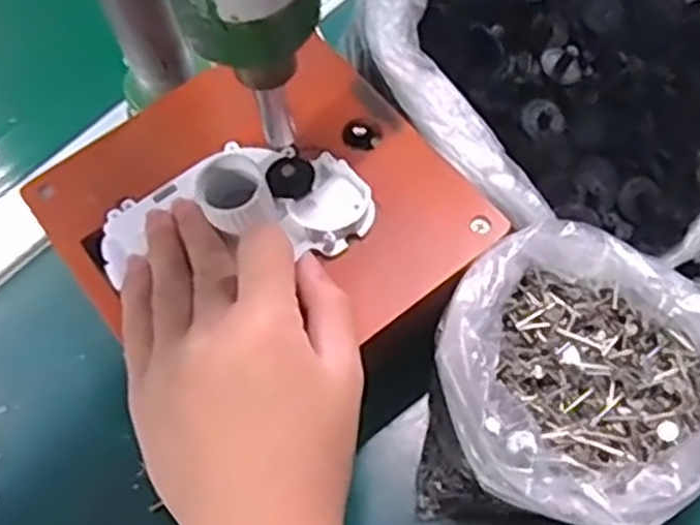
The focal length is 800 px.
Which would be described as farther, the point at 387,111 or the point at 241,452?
the point at 387,111

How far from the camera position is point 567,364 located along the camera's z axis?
305 mm

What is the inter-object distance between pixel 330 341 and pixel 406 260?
5.6 cm

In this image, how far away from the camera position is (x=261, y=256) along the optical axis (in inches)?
11.11

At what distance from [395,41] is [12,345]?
0.23 m

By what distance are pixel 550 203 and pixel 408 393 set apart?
10.3 centimetres

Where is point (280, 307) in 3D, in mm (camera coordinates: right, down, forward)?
(-23, 15, 268)

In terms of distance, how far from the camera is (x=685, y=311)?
293mm

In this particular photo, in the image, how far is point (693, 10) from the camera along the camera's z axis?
0.38 meters

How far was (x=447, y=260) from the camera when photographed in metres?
0.32

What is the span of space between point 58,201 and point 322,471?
0.556 ft

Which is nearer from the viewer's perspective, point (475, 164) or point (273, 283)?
point (273, 283)

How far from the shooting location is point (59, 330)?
405 millimetres

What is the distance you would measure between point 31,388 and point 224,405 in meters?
0.18

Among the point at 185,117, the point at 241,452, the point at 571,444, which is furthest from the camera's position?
the point at 185,117

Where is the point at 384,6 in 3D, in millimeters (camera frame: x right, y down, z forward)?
(15, -114, 356)

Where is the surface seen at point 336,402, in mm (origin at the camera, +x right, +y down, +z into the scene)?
(-5, 48, 275)

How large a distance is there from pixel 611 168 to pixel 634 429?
0.12 meters

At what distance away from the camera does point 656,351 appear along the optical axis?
300 mm

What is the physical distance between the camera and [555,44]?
363mm

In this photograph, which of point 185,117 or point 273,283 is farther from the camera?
point 185,117

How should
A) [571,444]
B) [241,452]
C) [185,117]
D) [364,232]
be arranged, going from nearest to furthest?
[241,452] → [571,444] → [364,232] → [185,117]

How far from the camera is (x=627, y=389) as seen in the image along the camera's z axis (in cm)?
29.6
